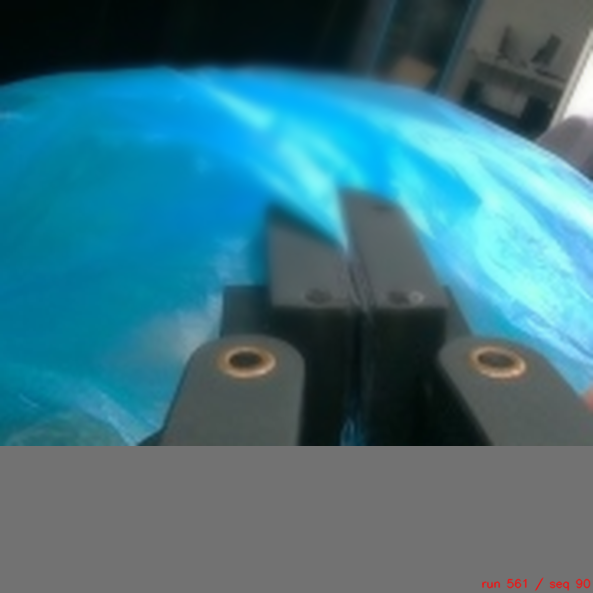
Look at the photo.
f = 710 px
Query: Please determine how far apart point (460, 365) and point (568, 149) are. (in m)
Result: 3.42 m or so.
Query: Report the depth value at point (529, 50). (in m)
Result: The depth is 5.02 m.
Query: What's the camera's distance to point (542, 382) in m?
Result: 0.07 m.
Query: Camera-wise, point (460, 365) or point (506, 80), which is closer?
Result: Should be point (460, 365).
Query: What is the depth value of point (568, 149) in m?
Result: Depth: 3.25 m.
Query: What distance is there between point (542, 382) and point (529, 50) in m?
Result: It comes to 5.35 m.
